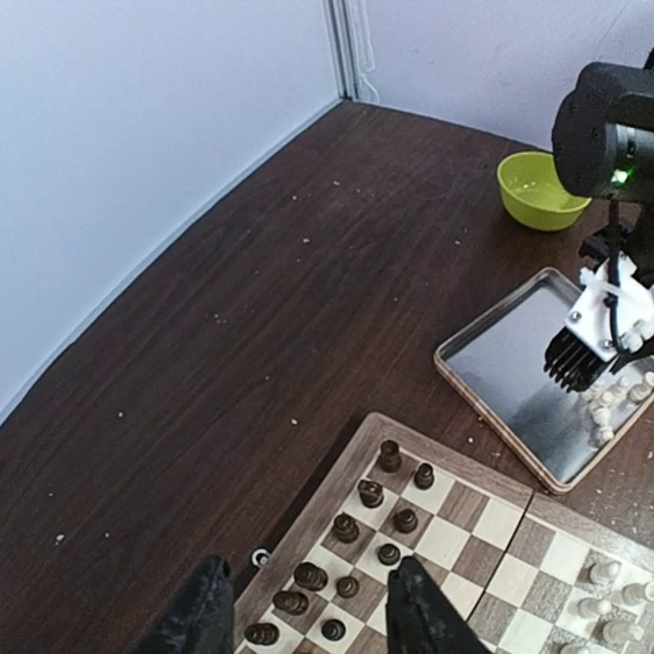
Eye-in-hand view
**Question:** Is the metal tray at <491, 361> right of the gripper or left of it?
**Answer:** right

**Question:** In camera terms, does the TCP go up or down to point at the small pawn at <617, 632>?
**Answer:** down

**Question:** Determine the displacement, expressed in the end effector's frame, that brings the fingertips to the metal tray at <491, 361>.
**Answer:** 6.4 inches right, 3.6 inches down, 11.3 inches forward

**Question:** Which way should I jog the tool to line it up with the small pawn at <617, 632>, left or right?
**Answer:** right

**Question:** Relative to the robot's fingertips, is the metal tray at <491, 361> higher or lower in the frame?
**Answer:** higher

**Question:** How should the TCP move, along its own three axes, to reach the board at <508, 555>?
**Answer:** 5.5 inches right, 6.4 inches down, 5.0 inches forward

